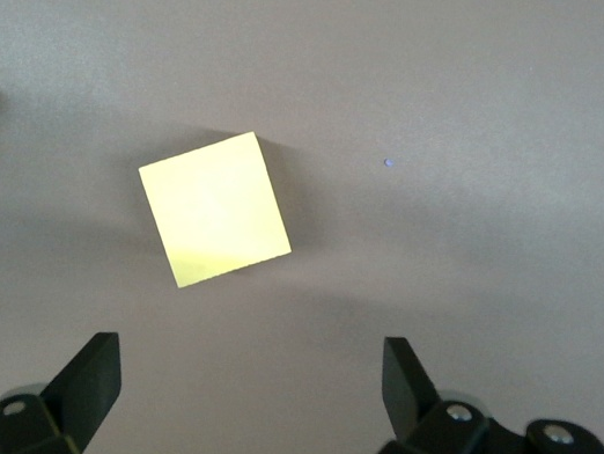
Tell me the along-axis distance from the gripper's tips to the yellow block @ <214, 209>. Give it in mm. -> approximately 62 millimetres
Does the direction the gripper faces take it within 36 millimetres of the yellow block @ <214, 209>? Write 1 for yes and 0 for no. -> 0
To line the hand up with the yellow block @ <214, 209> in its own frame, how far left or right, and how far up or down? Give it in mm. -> left: 22 millimetres and up: 48 millimetres
